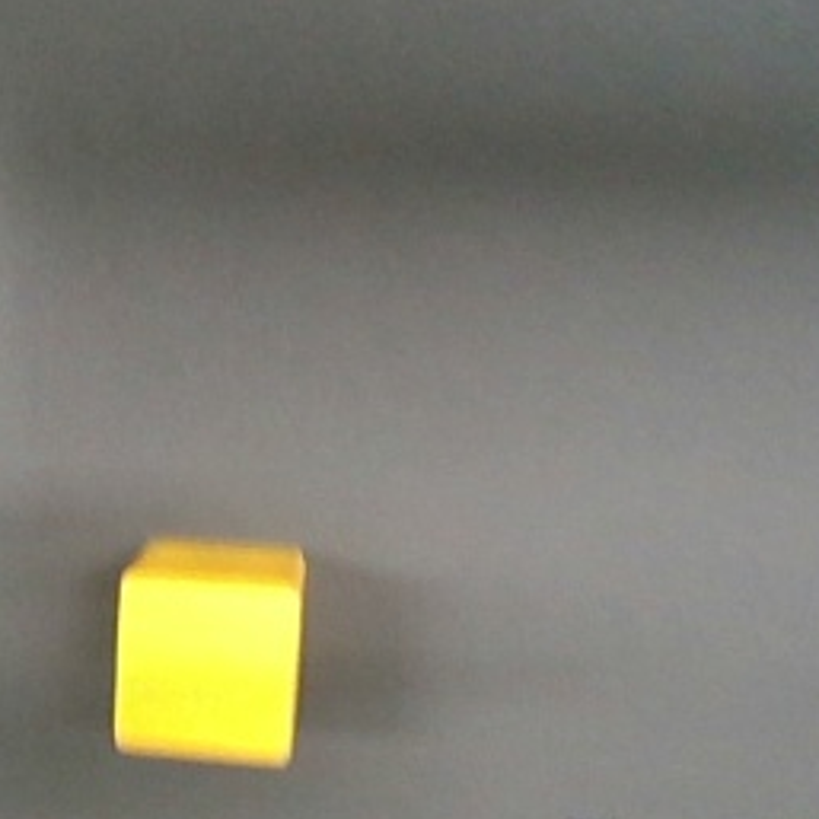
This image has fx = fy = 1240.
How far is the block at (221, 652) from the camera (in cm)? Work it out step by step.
Physical span ≈ 5.3 cm
Edge pixels: (111, 647), (302, 657)
Span in pixels = √((302 - 111)² + (657 - 647)²) = 191 px
Depth = focal length × physical span / span in pixels = 1240 × 5.3 / 191 = 34.4 cm
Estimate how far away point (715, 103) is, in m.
0.367
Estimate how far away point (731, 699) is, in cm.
38.7
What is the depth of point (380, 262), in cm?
37.8
